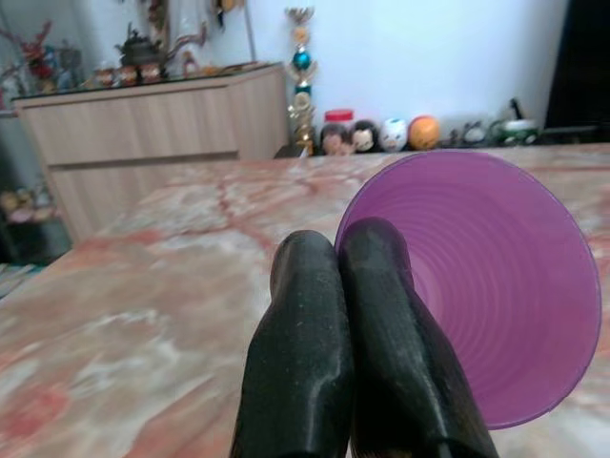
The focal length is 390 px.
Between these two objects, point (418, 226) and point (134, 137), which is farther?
point (134, 137)

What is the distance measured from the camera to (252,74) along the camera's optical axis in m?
1.054

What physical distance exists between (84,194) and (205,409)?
39.83 inches

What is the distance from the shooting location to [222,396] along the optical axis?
270 mm

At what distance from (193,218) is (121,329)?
252 mm

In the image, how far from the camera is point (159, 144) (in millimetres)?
983

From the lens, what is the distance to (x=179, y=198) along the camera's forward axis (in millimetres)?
667

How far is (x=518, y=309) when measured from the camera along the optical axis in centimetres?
12.5

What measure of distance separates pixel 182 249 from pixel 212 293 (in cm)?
12.0

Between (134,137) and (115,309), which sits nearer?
(115,309)

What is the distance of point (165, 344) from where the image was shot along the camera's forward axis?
1.065 feet

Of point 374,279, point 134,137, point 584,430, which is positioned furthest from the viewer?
point 134,137

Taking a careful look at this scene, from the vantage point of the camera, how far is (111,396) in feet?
0.917

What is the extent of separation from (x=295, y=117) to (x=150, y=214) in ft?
2.987

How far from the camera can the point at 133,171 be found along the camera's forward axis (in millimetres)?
1027

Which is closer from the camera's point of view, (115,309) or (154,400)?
(154,400)

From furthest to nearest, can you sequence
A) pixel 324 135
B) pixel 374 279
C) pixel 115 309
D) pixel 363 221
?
pixel 324 135 > pixel 115 309 > pixel 363 221 > pixel 374 279

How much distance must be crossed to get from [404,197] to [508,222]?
3.4cm

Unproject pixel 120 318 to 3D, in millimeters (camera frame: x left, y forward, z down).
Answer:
(176, 366, 83)

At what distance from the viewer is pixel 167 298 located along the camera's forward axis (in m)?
0.389

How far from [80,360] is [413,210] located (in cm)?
30.9

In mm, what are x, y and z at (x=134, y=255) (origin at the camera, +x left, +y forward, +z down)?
(215, 485, 31)

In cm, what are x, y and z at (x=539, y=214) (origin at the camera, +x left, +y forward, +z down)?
(-7.1, 11.6, -0.5)
